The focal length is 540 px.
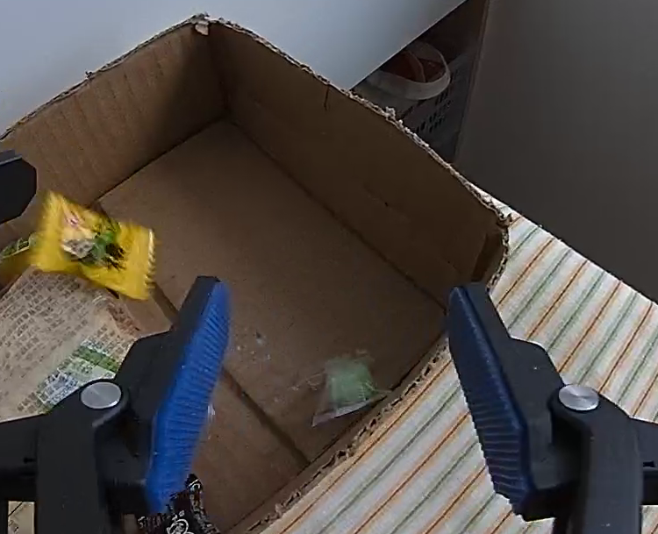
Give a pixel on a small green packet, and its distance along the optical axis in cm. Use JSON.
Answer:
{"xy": [349, 381], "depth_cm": 18.8}

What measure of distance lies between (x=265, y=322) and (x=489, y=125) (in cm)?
66.1

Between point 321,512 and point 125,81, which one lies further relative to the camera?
point 125,81

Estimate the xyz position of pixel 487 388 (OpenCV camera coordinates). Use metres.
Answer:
(0.028, 0.023, 0.094)

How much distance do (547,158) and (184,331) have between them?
73.4cm

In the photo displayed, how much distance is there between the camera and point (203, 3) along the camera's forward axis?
0.900ft

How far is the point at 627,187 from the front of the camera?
655 mm

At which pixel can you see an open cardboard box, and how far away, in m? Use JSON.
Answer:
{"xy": [383, 150], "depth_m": 0.186}

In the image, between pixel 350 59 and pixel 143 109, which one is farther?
pixel 350 59

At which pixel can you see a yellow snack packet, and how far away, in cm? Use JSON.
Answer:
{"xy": [93, 245], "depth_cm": 19.1}

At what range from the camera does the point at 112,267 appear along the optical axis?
0.19 metres

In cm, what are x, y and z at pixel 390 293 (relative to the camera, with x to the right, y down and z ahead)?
(2.4, 1.1, 21.4)

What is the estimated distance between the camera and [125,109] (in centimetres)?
21.7

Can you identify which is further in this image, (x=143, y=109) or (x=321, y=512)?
(x=143, y=109)

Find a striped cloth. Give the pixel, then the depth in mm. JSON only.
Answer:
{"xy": [639, 389], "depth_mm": 190}

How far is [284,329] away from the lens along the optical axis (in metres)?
0.21

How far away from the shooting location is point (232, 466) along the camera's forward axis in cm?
18.4

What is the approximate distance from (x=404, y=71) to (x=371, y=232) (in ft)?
1.57

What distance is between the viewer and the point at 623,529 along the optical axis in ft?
0.18

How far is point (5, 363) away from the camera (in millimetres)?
163

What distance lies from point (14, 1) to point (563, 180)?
0.73m
